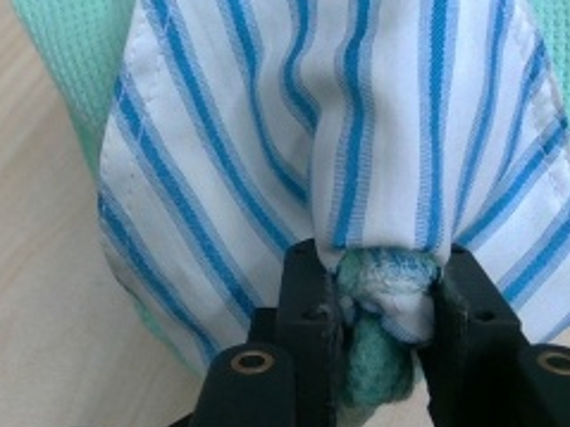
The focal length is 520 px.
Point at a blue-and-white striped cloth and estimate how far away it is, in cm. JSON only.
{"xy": [389, 101], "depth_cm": 8.4}
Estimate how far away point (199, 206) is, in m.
0.11
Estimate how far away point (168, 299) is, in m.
0.12
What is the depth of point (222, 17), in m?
0.10
